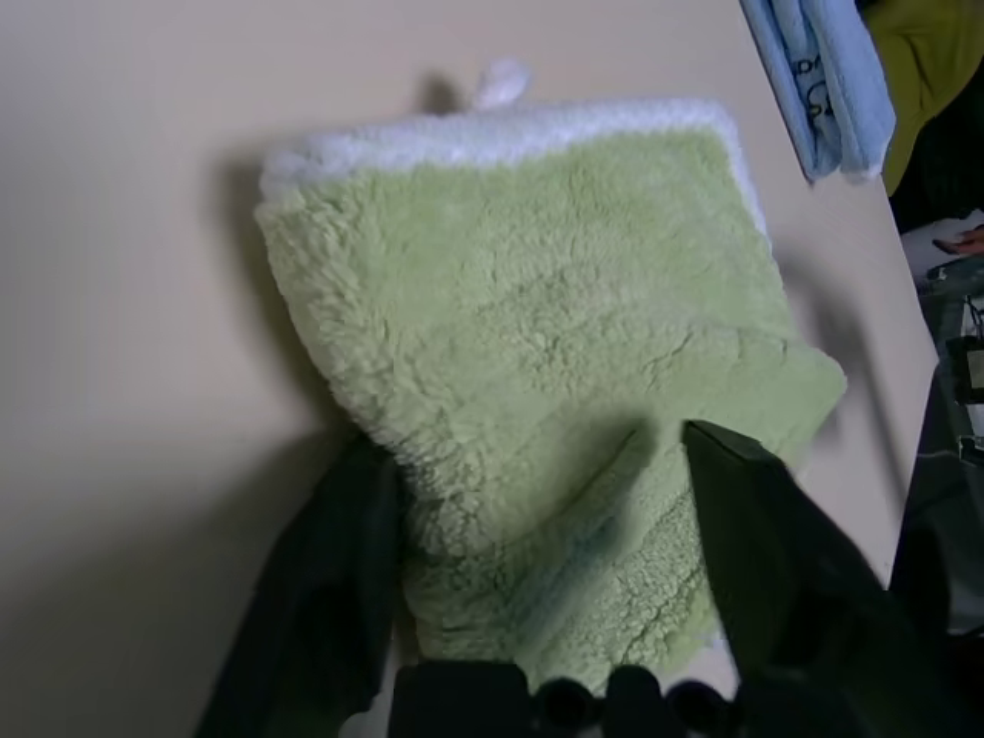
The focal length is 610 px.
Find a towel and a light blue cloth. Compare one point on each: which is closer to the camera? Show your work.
Towel: pixel (528, 288), depth ≈ 13.3 cm
Light blue cloth: pixel (818, 53), depth ≈ 36.8 cm
Compare the depths: 13.3 < 36.8
Closer: towel
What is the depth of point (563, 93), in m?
0.217
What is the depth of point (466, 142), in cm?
12.7
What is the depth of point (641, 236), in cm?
16.0
